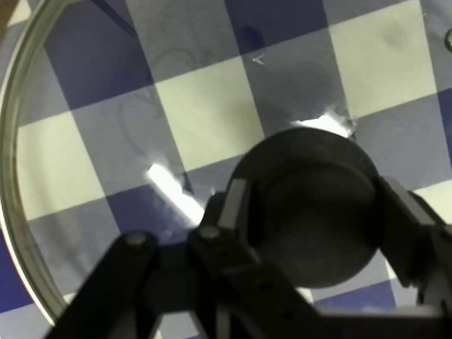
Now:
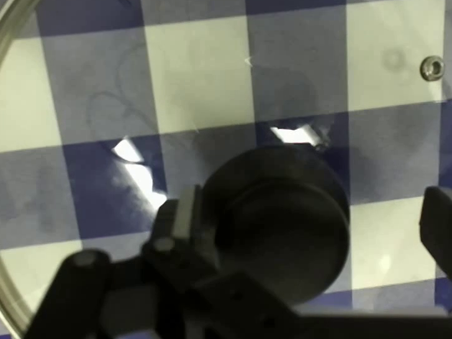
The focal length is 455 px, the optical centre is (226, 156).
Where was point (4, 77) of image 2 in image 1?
[47, 150]
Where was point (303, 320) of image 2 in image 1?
on the gripper
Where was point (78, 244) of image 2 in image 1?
hidden
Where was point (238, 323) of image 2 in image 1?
on the gripper
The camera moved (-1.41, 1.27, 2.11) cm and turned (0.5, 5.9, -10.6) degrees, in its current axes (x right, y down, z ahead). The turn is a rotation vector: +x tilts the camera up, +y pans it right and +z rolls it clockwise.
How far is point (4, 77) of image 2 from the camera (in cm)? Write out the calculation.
Match in image 1: (47, 150)
Lens distortion: small
With the camera's turn undone = (47, 150) rotated by (-0.5, -5.9, 10.6) degrees = (-5, 115)
Parallax in y = 115 - 77 = 38 px
Pixels from centre = 115 - 156 = -41 px
Depth = (focal length · move down - pixels from centre · move ahead) / parallax = (455 · 1.27 - (-41) · 2.11) / 38 = (577.85 - (-86.51)) / 38 = 664.36 / 38 = 17.5 cm
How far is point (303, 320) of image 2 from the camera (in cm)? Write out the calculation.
Match in image 1: it moves with the camera, so can't triangulate
Depth by eye ≈ 8.9 cm
